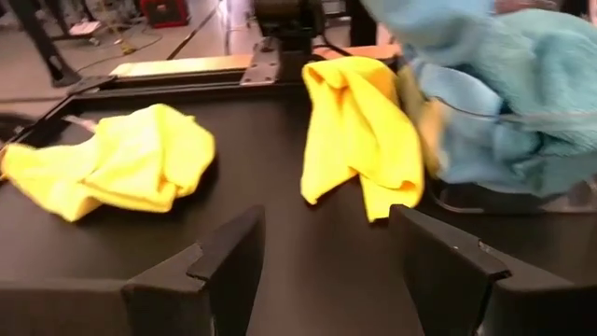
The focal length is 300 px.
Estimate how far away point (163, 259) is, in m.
0.262
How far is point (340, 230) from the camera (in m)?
0.267
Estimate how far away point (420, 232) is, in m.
0.083
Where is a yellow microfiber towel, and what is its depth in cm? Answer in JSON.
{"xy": [361, 135], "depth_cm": 32.0}
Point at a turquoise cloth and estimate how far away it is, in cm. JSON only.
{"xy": [525, 50], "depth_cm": 20.8}
